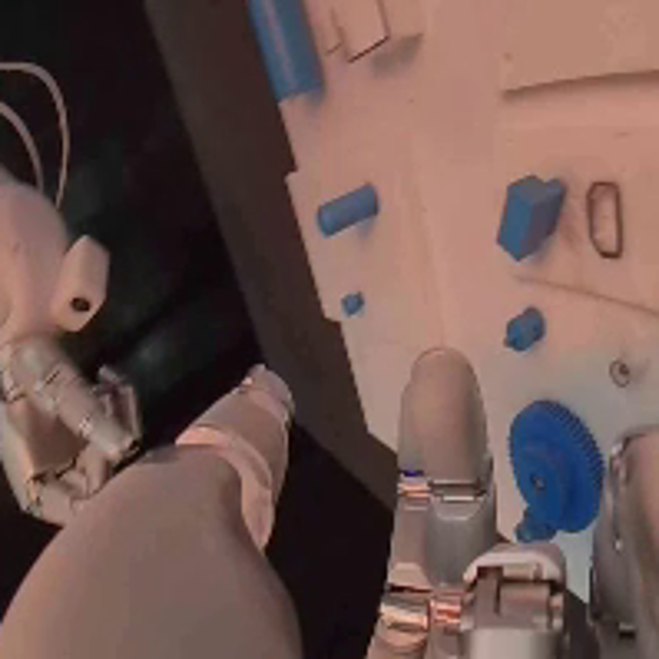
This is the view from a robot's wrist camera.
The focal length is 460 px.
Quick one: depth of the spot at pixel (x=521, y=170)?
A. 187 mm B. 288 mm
A
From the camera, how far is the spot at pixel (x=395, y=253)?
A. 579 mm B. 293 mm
B
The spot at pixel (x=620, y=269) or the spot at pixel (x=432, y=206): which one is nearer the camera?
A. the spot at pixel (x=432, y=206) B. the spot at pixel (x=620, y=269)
B
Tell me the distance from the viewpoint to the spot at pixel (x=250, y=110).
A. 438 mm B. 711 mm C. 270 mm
A
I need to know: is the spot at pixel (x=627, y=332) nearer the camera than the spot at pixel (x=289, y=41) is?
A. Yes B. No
A
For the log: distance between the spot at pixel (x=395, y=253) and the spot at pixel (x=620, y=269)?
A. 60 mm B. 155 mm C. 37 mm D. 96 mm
B
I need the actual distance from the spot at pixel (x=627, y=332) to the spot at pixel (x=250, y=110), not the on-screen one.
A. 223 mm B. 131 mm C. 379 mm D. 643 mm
C
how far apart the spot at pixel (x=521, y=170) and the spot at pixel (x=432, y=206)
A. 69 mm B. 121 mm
A
